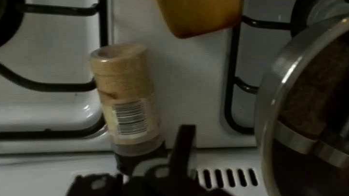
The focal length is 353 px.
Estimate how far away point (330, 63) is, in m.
0.265
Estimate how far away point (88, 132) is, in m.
0.314
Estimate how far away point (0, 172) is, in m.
0.293
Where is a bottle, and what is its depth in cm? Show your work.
Position in the image: (129, 103)
Endpoints: (114, 44), (143, 155)
Span in pixels = sqrt((143 - 114)^2 + (155 - 44)^2) = 115 px
Actual span ≈ 9.1 cm
Distance = focal length * actual span / span in pixels = 353 * 9.1 / 115 = 27.9 cm
